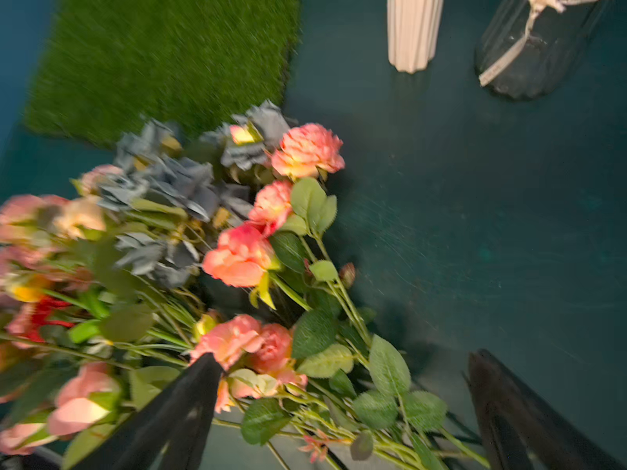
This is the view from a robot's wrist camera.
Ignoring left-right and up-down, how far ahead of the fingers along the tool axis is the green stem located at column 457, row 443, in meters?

0.082 meters.

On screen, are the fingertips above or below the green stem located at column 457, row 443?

Above.

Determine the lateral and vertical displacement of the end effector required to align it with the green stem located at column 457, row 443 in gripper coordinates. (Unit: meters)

0.118 meters right; 0.208 meters down.

